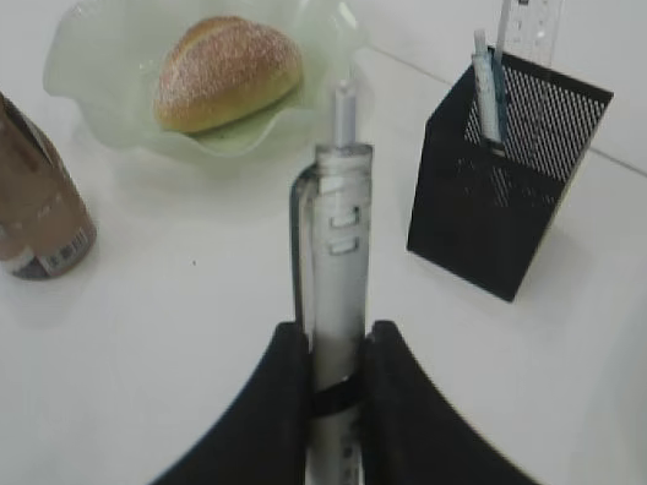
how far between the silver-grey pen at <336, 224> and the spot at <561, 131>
About 25.8 cm

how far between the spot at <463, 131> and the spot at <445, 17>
About 22.3 cm

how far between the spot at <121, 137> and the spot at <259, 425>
About 34.7 cm

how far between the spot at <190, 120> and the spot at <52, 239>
About 11.7 cm

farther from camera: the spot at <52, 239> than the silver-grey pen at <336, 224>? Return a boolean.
True

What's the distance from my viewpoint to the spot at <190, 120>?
About 40.3 cm

